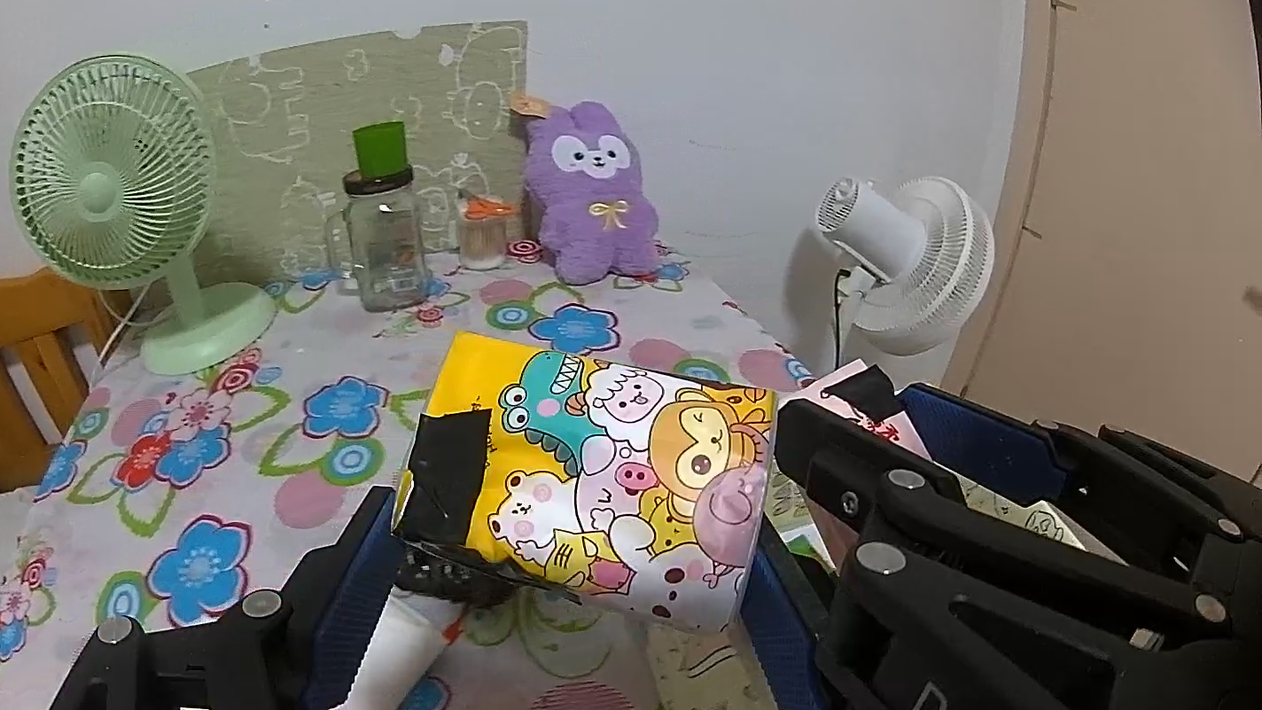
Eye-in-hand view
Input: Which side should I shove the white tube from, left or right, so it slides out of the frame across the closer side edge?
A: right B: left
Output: A: right
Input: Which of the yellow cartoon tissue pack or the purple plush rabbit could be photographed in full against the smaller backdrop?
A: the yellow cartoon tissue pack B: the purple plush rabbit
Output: A: the yellow cartoon tissue pack
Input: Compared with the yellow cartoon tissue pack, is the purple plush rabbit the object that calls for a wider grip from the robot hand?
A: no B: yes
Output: B: yes
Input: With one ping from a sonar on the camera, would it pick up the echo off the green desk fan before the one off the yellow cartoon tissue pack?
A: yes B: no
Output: B: no
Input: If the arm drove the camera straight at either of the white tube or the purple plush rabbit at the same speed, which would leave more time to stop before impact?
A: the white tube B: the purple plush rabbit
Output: B: the purple plush rabbit
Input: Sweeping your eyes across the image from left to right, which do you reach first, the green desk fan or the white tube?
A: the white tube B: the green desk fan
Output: B: the green desk fan
